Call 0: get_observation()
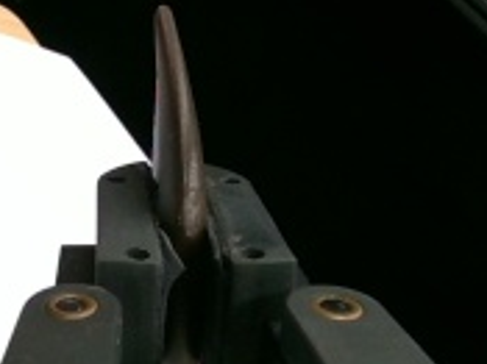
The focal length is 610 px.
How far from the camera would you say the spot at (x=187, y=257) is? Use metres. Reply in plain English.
Maybe 0.095m.
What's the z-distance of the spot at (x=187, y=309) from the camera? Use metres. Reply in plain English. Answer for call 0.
Approximately 0.095m.
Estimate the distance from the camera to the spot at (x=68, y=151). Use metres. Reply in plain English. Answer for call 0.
The camera is 0.490m from the spot at (x=68, y=151).
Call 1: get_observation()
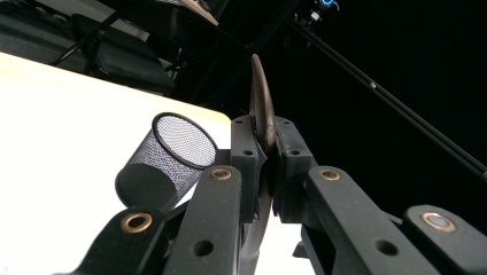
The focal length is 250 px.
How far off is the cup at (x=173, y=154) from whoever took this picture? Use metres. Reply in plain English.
That's 0.250m.
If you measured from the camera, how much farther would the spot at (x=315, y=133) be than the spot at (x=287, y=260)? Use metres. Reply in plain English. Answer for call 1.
About 0.882m further away.
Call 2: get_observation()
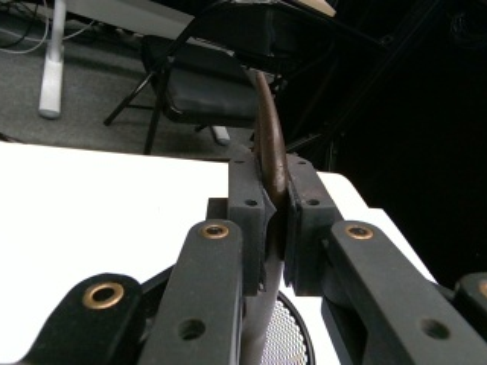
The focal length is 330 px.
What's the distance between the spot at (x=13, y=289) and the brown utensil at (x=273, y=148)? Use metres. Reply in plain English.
~0.240m
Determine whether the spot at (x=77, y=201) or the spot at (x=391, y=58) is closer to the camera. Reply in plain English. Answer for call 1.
The spot at (x=77, y=201) is the nearer one.
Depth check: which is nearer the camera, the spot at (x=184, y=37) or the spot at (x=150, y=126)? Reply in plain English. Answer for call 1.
It's the spot at (x=150, y=126).
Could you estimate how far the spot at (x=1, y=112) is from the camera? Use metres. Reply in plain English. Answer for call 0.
0.448m from the camera.
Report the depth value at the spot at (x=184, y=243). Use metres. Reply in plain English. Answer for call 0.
0.095m or so.
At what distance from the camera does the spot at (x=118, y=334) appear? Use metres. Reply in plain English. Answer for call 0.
Close to 0.069m.
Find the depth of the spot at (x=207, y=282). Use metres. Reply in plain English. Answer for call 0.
I'd say 0.094m.
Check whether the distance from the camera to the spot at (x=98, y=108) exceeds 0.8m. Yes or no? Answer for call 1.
No.
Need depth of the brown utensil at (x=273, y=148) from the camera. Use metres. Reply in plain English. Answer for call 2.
The depth is 0.099m.
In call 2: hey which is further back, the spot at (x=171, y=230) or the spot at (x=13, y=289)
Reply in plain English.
The spot at (x=171, y=230), it's more distant.
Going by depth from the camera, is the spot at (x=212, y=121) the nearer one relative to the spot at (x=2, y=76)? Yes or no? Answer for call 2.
Yes.
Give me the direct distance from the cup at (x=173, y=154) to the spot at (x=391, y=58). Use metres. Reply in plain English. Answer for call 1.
My estimate is 1.192m.
